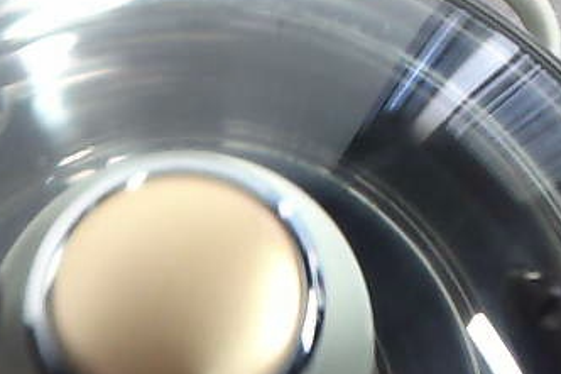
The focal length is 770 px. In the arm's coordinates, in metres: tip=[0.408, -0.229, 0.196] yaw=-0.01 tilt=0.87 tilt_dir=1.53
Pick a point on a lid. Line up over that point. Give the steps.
Lid: at (271, 104)
Going straight down, the gripper lands at: (255, 293)
Gap right in the picture ≈ 0.007 m
Gap up in the picture ≈ 0.084 m
Picture right, in the arm's axes = (cos(yaw), sin(yaw)) = (cos(-0.01), sin(-0.01)) = (1.000, -0.010)
Picture up, in the arm's axes = (-sin(yaw), cos(yaw)) = (0.010, 1.000)
Move = gap right × picture right + gap up × picture up = 0.007 × (1.000, -0.010) + 0.084 × (0.010, 1.000) = (0.008, 0.084) m
Goal = tip + move = (0.408, -0.229) + (0.008, 0.084) = (0.416, -0.145) m
Length of the move = √(0.008² + 0.084²) = 0.084 m
Lined up before the move (within 0.02 m)? 0.084 ≥ 0.02, so no
